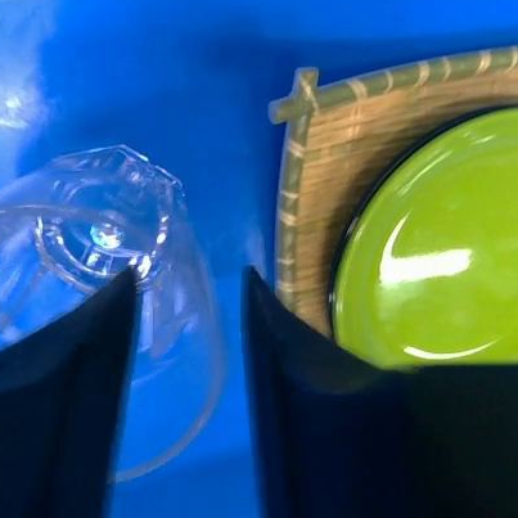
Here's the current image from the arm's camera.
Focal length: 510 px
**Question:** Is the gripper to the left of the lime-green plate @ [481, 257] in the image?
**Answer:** yes

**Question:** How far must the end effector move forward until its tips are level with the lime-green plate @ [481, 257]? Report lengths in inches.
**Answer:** 2.0 in

